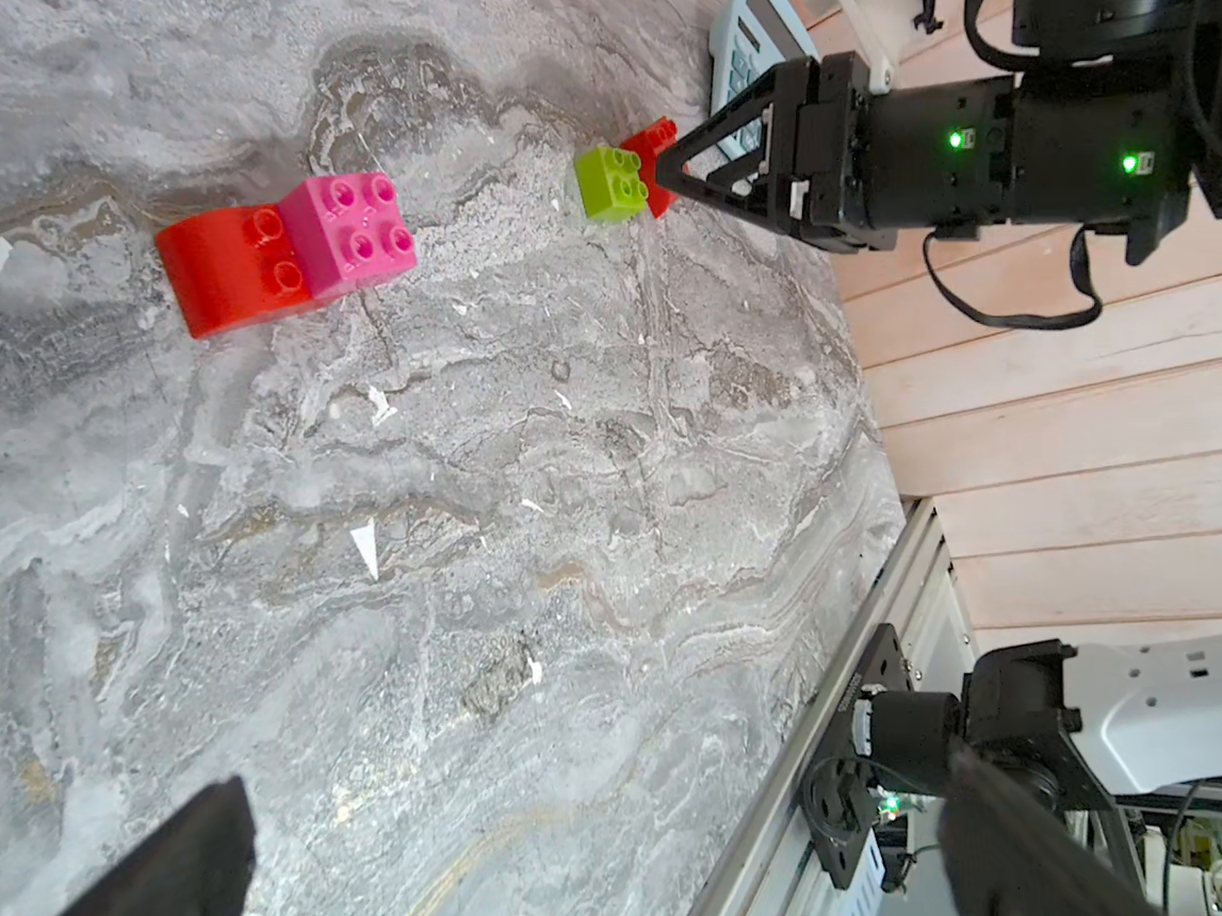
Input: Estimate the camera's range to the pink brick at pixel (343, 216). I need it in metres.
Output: 0.225
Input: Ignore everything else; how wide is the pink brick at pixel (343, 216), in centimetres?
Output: 3.4
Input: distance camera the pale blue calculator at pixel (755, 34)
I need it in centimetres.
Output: 55.0
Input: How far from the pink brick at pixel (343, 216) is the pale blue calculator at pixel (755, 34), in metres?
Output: 0.435
